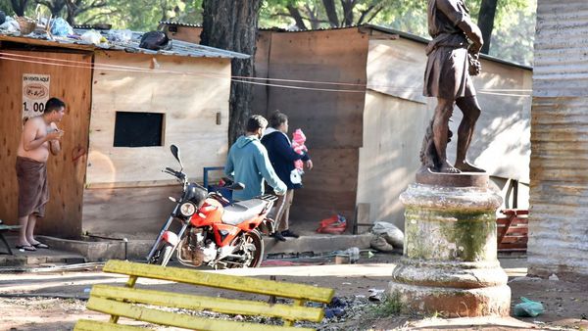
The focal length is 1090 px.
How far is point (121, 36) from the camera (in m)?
15.266
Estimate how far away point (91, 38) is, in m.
13.805
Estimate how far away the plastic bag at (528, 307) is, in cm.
926.6
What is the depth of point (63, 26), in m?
13.852
